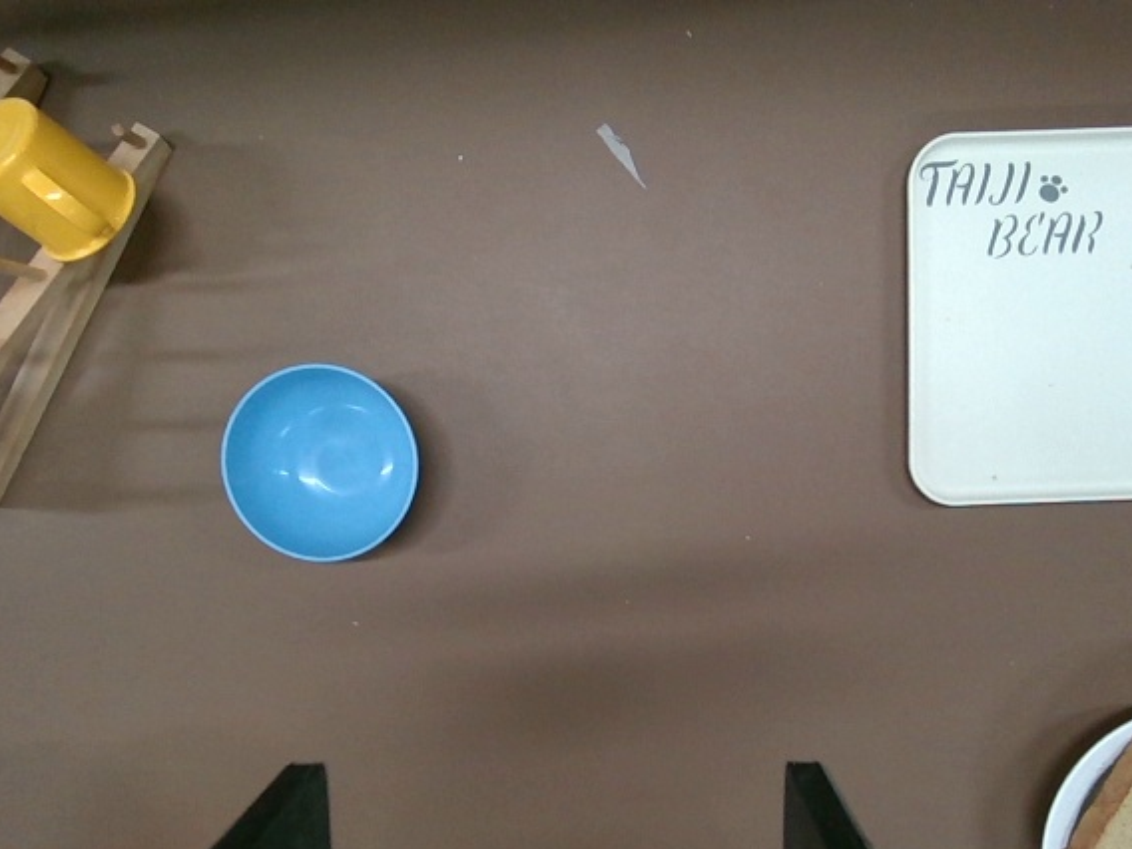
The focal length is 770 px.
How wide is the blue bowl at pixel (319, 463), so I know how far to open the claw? ~0.13 m
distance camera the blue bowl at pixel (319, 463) ~0.56 m
